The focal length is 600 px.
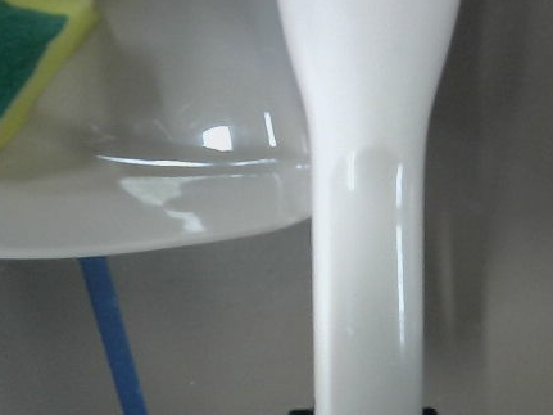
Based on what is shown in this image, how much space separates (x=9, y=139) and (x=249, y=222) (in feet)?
0.23

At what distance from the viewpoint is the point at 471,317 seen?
0.671 ft

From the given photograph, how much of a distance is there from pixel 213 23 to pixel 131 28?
23 millimetres

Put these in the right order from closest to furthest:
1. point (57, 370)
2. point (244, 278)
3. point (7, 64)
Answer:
point (7, 64) → point (244, 278) → point (57, 370)

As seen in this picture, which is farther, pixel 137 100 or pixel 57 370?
pixel 57 370

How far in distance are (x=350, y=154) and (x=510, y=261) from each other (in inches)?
4.22

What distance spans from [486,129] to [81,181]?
12.0cm

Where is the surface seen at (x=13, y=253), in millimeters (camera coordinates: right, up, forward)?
(-81, -14, 190)

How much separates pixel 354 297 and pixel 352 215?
16 millimetres

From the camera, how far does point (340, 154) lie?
11.4cm

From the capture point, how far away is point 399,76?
11.1 cm

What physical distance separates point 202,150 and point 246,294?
6.3 cm

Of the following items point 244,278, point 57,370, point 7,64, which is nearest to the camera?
point 7,64

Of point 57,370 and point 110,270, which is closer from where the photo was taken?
point 110,270

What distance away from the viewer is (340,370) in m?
0.12

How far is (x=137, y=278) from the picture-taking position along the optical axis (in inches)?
8.38

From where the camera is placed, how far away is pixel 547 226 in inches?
7.42

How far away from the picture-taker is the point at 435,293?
0.664 feet

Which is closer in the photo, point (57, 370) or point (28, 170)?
point (28, 170)

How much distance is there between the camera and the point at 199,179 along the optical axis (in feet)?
0.57

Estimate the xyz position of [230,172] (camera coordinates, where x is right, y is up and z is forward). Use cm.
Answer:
(-1.3, 1.0, 17.1)

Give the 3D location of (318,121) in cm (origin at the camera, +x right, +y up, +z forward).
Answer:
(0.8, 1.7, 11.6)

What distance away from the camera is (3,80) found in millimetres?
161
